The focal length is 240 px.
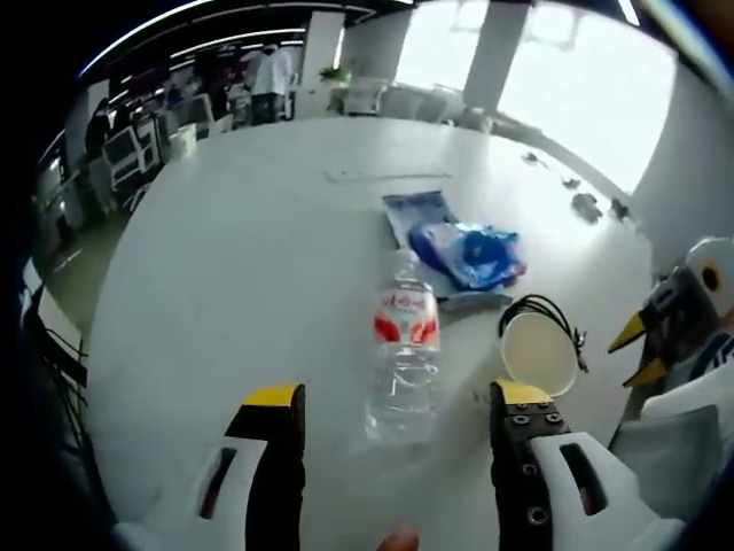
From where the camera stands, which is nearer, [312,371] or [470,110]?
[312,371]

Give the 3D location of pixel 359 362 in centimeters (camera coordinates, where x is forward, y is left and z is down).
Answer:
(20.3, 2.7, 6.8)

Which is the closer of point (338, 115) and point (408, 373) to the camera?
point (408, 373)

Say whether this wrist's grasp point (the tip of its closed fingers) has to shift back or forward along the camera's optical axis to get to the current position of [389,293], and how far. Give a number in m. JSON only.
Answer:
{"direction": "forward", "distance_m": 0.067}

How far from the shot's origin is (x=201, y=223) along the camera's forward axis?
0.28 m

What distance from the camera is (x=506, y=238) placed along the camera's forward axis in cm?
31.0

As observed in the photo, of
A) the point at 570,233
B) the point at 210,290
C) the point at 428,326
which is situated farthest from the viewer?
the point at 570,233

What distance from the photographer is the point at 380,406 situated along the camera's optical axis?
14.7cm

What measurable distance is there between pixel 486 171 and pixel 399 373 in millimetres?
662

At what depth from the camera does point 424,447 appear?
16.1 cm

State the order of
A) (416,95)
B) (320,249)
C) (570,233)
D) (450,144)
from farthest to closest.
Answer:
(416,95) → (450,144) → (570,233) → (320,249)

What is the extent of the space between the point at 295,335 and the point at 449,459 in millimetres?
172

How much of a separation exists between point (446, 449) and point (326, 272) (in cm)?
21.3

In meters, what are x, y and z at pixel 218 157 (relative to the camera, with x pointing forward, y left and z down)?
(0.449, 0.447, -0.324)

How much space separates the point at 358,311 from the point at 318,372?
0.241ft

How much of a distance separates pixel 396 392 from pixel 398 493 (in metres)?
0.09

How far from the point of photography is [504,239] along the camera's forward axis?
1.010 feet

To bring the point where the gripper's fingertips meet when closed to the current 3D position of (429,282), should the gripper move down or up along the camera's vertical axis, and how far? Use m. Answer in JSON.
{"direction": "up", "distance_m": 0.051}

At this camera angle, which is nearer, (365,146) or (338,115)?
(365,146)

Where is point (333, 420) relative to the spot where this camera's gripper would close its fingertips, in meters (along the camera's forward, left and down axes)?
(0.041, 0.043, 0.057)

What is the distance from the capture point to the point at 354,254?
0.951ft

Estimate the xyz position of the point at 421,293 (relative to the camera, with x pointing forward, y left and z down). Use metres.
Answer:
(0.195, -0.024, 0.008)

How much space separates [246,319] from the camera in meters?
0.20

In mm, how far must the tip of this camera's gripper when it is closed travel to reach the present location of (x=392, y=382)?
29

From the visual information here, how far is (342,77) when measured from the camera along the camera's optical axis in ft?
7.47

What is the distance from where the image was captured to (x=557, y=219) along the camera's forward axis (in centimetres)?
51.6

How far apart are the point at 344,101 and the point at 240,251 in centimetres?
308.5
